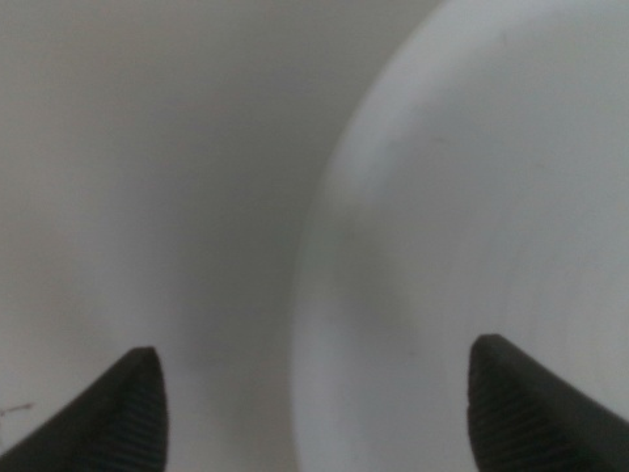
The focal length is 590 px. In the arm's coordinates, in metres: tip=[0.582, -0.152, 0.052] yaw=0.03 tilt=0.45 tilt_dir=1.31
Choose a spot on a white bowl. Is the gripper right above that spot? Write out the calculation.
White bowl: at (539, 236)
Going straight down, the gripper lands at: (312, 379)
Gap right in the picture ≈ 0.056 m
Gap up in the picture ≈ 0.031 m
Picture right, in the arm's axes = (cos(yaw), sin(yaw)) = (cos(0.03), sin(0.03)) = (1.000, 0.030)
Picture up, in the arm's axes = (-sin(yaw), cos(yaw)) = (-0.030, 1.000)
Move = gap right × picture right + gap up × picture up = 0.056 × (1.000, 0.030) + 0.031 × (-0.030, 1.000) = (0.055, 0.033) m
Target = tip + move = (0.582, -0.152) + (0.055, 0.033) = (0.637, -0.119) m
Length of the move = √(0.055² + 0.033²) = 0.064 m
Lined up (within 0.02 m)? 0.064 ≥ 0.02, so no
